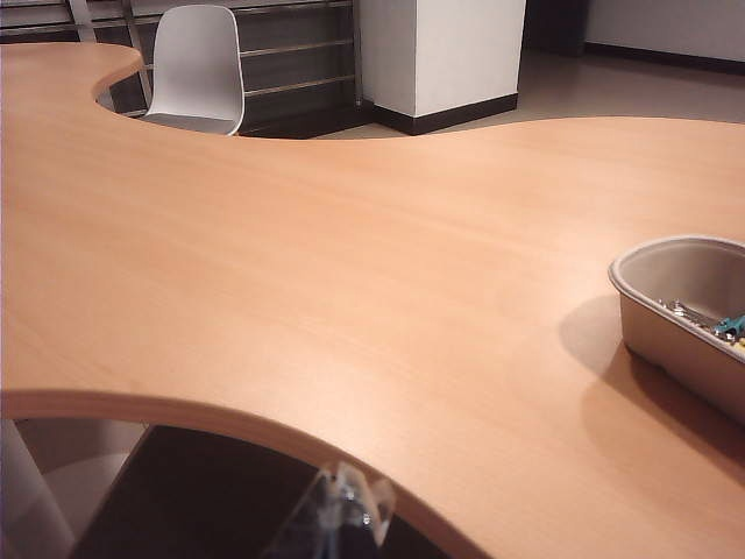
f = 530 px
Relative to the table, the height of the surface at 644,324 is 0.03 m.
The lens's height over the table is 0.22 m.
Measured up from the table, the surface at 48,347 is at 0.00 m.
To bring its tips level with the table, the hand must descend 0.14 m.
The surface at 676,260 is 0.04 m above the table.
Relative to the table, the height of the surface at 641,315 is 0.04 m.
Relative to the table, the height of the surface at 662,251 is 0.04 m.
